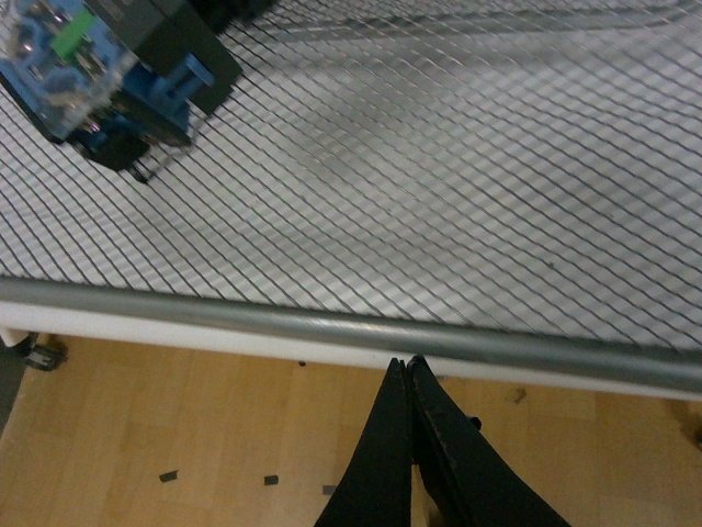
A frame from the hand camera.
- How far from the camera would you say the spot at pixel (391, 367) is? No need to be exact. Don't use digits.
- Nine centimetres
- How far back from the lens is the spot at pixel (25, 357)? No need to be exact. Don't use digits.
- One hundred centimetres
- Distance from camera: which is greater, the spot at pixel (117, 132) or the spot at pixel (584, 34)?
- The spot at pixel (584, 34)
